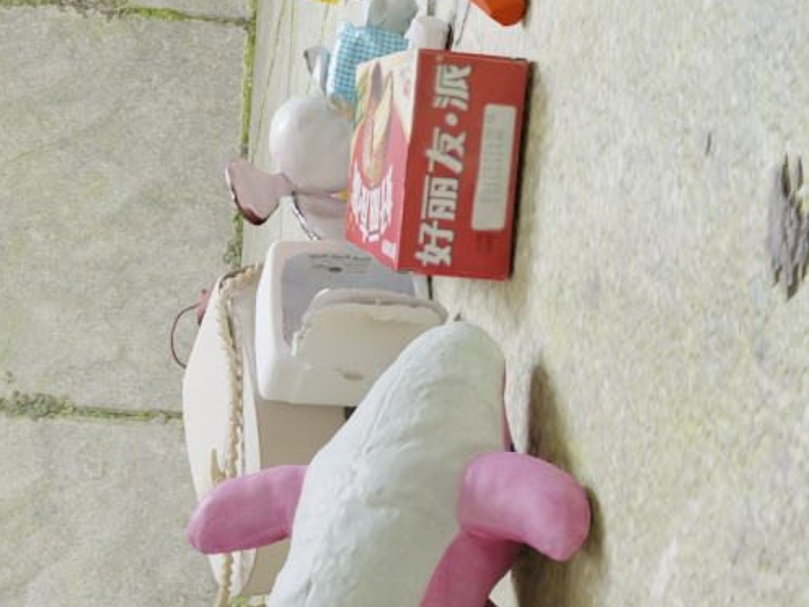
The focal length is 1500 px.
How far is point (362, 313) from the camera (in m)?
0.860
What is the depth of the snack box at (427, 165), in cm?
84.2
